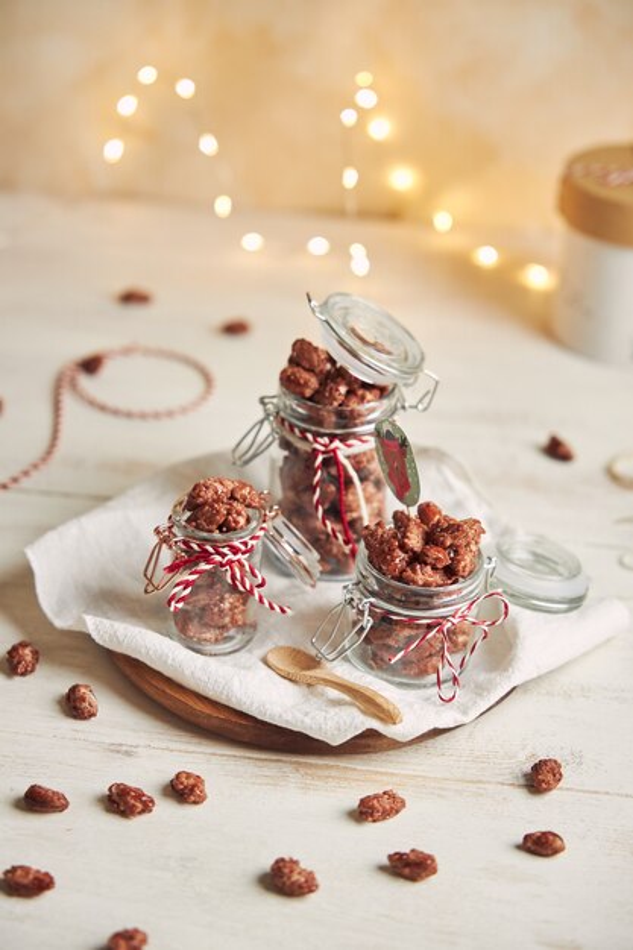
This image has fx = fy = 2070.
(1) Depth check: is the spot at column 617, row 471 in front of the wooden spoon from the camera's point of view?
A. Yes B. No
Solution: B
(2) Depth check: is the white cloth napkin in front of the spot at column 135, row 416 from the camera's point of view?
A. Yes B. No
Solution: A
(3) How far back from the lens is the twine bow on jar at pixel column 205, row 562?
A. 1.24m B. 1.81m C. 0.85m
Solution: A
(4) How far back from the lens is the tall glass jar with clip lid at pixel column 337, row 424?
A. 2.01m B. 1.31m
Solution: B
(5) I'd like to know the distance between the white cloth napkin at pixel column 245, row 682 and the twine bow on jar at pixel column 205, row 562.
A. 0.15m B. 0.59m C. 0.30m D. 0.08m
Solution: D
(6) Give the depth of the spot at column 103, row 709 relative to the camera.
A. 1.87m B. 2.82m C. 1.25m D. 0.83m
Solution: C
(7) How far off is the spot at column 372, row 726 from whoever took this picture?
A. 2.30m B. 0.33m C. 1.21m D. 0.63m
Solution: C
